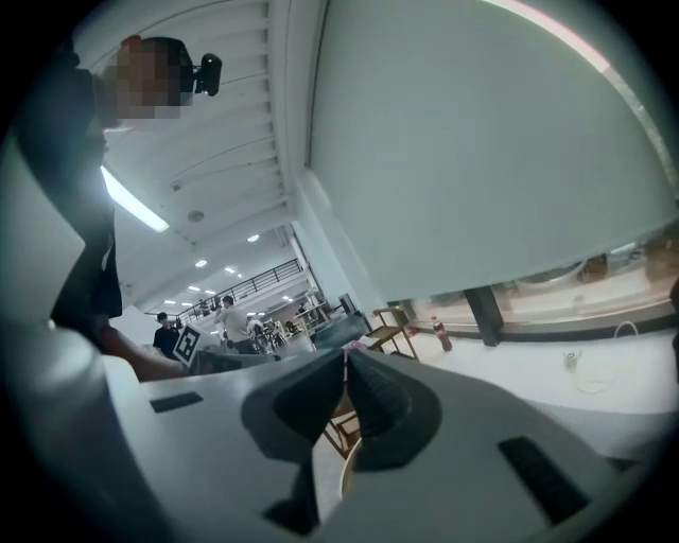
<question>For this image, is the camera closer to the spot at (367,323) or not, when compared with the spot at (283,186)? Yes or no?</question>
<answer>yes</answer>
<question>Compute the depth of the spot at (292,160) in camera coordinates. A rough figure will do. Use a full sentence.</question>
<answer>The depth at the spot at (292,160) is 1.6 meters.</answer>
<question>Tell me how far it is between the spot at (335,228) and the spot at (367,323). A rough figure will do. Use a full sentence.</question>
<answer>The 3D distance between the spot at (335,228) and the spot at (367,323) comes to 1.0 meters.</answer>
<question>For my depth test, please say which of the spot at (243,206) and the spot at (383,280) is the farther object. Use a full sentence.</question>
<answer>Of the spot at (243,206) and the spot at (383,280), the more remote from the camera is the spot at (243,206).</answer>
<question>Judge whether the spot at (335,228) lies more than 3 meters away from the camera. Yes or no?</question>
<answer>no</answer>
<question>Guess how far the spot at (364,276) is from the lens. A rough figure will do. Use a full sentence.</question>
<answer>The distance between the lens and the spot at (364,276) is 1.5 meters.</answer>
